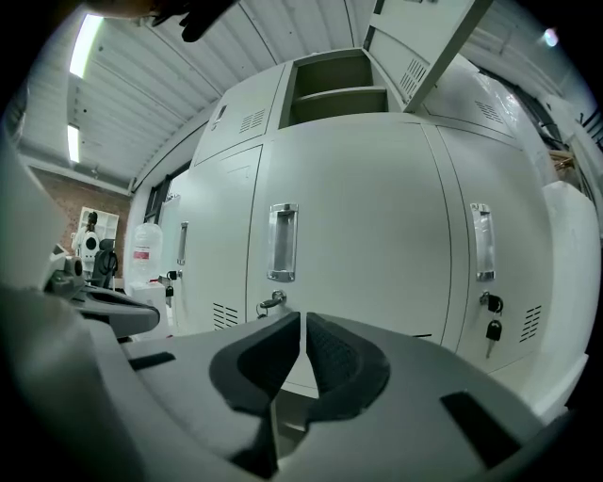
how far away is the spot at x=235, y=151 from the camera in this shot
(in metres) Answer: 0.276 metres
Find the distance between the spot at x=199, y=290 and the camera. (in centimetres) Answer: 25.7 centimetres
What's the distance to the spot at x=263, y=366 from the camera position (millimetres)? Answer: 60 millimetres
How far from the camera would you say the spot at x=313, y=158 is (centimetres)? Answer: 20.7 centimetres
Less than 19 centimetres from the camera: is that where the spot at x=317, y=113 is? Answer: nope
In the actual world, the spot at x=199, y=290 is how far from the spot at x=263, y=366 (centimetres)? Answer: 28.4 centimetres
